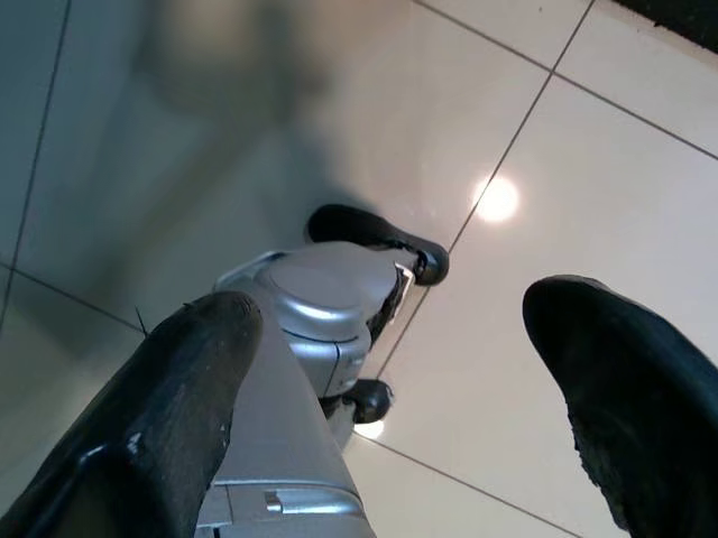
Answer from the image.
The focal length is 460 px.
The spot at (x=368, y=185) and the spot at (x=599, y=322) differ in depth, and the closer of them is the spot at (x=599, y=322).
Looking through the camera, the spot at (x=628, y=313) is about 7.4 centimeters away.
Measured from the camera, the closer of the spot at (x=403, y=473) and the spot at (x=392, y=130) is the spot at (x=392, y=130).
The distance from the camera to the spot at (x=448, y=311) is 63.5 centimeters.
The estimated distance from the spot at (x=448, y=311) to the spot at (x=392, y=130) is 25.8 centimeters.
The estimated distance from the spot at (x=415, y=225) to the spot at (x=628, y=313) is 52.3 centimeters.
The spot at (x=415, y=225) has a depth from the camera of 59.3 centimeters.
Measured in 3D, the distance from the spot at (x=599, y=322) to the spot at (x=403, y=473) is 72.5 centimeters.
